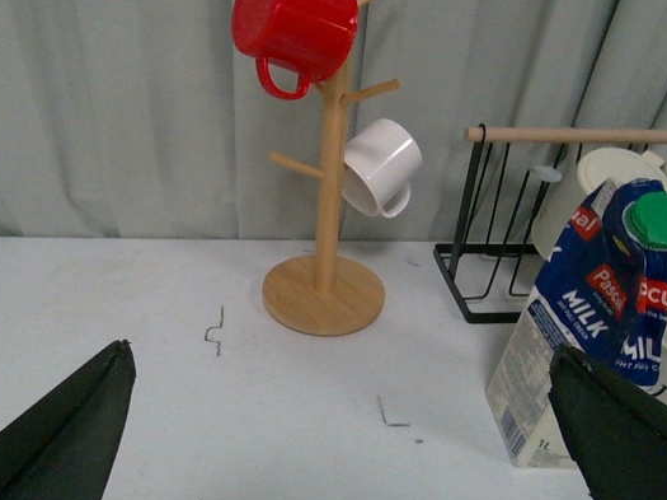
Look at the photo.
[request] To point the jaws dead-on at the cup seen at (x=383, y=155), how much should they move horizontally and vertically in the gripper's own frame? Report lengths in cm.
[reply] Right by 7.9 cm and down by 9.5 cm
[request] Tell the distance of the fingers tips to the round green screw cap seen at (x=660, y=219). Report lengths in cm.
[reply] 26.0 cm
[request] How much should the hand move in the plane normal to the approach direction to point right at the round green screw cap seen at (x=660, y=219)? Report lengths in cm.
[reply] Right by 19.4 cm and down by 5.7 cm
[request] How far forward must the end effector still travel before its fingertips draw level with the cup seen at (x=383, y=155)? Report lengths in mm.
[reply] 358 mm
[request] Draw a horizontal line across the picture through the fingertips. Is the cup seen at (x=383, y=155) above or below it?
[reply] Above
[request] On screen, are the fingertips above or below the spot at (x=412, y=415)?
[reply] Above
